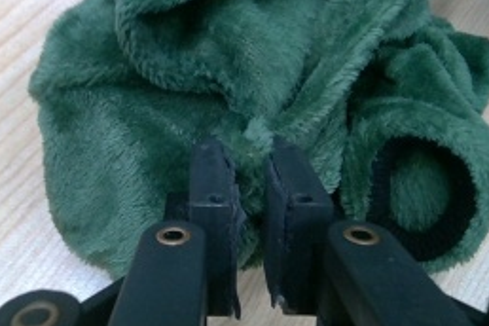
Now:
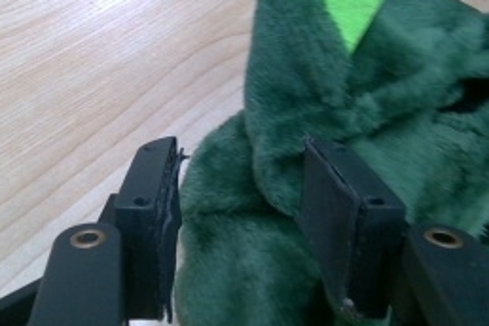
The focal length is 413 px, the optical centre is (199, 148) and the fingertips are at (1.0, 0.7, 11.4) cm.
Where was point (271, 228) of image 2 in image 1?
[136, 101]
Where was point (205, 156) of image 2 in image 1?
[64, 26]
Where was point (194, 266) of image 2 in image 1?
[52, 150]
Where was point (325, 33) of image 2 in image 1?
out of view
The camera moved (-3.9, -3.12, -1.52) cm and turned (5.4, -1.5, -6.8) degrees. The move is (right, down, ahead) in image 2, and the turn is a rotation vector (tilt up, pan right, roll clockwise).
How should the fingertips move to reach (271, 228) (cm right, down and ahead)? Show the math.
In image 1: (136, 101)
Lens distortion: small
With the camera's turn undone = (136, 101) rotated by (-5.4, 1.5, 6.8) degrees = (151, 134)
Parallax in x = 151 - 271 = -120 px
Pixels from centre = 151 - 199 = -48 px
Depth = (focal length · move right - pixels from centre · move ahead) / parallax = (413 · (-3.9) - (-48) · (-1.52)) / (-120) = (-1610.7 - 72.96) / (-120) = -1683.66 / (-120) = 14.0 cm
Right of the camera = (x - centre x) · depth / focal length = (271 - 199) · 14.0 / 413 = 2.4 cm
Down from the camera = (y - centre y) · depth / focal length = (228 - 148) · 14.0 / 413 = 2.7 cm
From the fingertips = (right, down, depth) - fingertips = (2.4, 2.7, 14.0) - (1.0, 0.7, 11.4) = (1.4, 2.0, 2.6) cm
Between the fingers? no
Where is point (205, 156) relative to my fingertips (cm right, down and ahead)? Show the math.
In image 1: (64, 26)
Lens distortion: small
With the camera's turn undone = (64, 26) rotated by (-5.4, 1.5, 6.8) degrees = (92, 54)
Parallax in x = 92 - 205 = -113 px
Pixels from centre = 92 - 199 = -107 px
Depth = (focal length · move right - pixels from centre · move ahead) / parallax = (413 · (-3.9) - (-107) · (-1.52)) / (-113) = (-1610.7 - 162.64) / (-113) = -1773.34 / (-113) = 15.7 cm
Right of the camera = (x - centre x) · depth / focal length = (205 - 199) · 15.7 / 413 = 0.2 cm
Down from the camera = (y - centre y) · depth / focal length = (156 - 148) · 15.7 / 413 = 0.3 cm
From the fingertips = (right, down, depth) - fingertips = (0.2, 0.3, 15.7) - (1.0, 0.7, 11.4) = (-0.8, -0.4, 4.3) cm
Between the fingers? no
